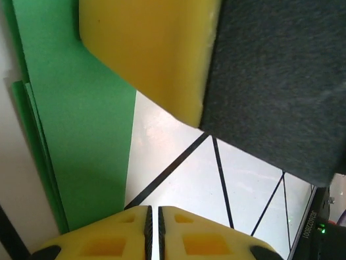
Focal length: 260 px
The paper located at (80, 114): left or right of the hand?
Left.
